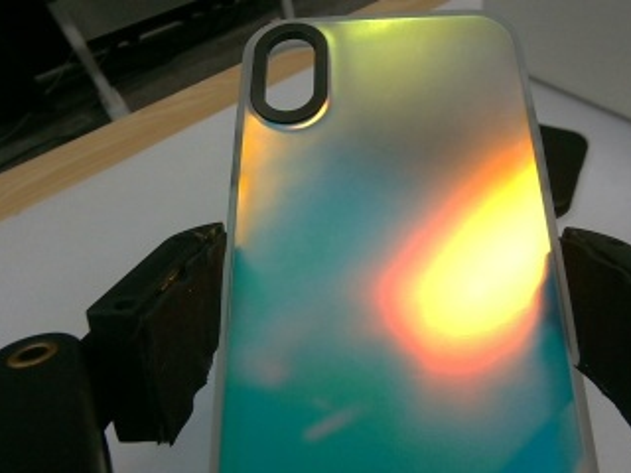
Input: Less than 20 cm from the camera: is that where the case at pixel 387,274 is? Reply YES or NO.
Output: YES
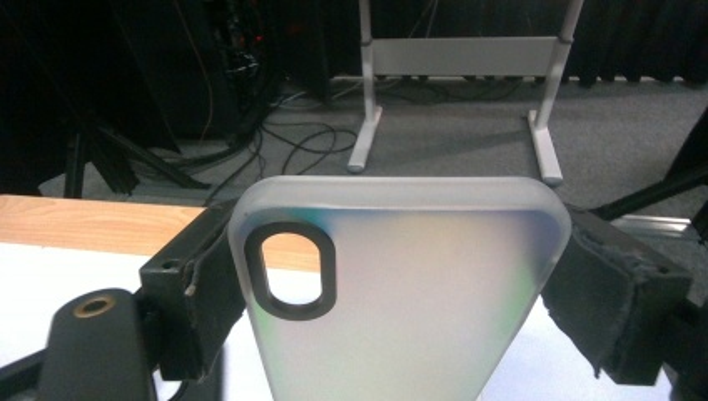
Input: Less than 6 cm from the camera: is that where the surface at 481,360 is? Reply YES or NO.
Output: NO
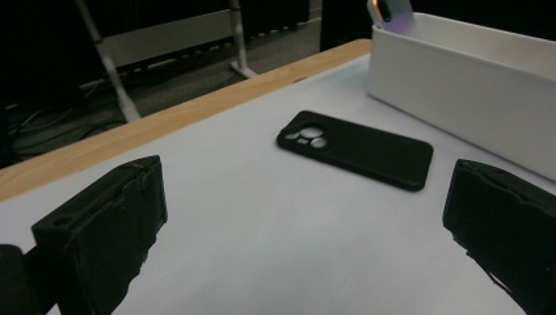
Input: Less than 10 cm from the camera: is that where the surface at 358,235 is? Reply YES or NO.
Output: NO
